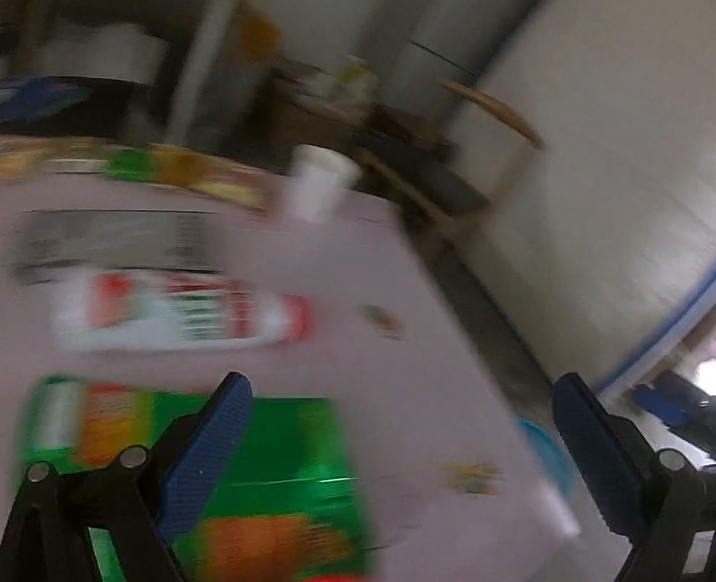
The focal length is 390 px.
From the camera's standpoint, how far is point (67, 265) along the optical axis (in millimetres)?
259

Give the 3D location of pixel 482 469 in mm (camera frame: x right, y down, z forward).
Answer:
(115, 172, 329)

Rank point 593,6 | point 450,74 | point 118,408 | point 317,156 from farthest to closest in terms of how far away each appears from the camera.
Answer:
point 450,74 → point 593,6 → point 317,156 → point 118,408

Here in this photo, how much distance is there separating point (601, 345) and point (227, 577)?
1378mm

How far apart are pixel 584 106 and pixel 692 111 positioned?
46.6cm

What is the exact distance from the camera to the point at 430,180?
112.4 centimetres

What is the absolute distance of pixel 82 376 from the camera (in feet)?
0.758

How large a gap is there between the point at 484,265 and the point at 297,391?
143.0 cm

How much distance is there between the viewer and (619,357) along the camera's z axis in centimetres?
111.2

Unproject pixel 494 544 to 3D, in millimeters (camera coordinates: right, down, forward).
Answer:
(111, 222, 267)

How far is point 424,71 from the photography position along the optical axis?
1.662 meters

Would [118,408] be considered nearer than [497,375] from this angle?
Yes

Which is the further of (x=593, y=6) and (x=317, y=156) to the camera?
(x=593, y=6)

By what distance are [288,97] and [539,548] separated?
174.2cm

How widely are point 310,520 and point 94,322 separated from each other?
0.185m

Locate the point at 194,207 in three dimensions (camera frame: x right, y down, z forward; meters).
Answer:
(-0.202, -0.099, 0.435)

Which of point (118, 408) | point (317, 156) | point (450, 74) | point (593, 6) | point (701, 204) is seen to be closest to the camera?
point (118, 408)

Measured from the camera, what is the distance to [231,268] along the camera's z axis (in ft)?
1.287

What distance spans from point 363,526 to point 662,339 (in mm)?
1275

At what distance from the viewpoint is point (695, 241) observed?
90.2 centimetres

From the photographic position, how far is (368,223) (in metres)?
0.604

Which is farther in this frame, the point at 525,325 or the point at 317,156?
the point at 525,325

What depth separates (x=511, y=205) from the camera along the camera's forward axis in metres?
1.505
